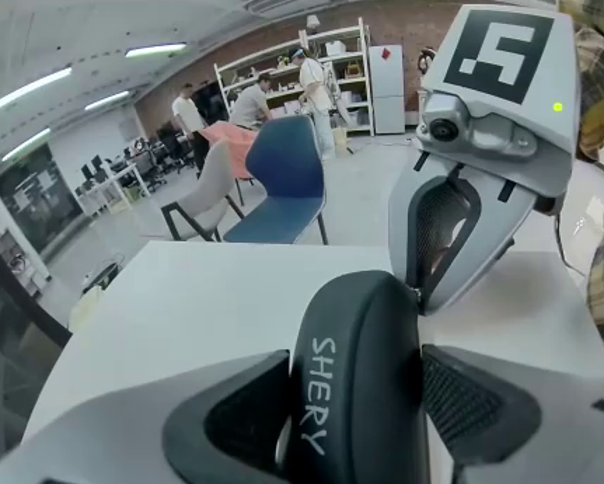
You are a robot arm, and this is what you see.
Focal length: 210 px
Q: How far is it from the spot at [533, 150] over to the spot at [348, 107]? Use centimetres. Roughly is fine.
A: approx. 391 centimeters
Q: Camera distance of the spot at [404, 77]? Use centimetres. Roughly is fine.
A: approx. 277 centimeters
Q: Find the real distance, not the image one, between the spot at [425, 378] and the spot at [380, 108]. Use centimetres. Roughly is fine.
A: approx. 392 centimeters
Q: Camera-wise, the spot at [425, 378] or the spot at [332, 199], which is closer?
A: the spot at [425, 378]
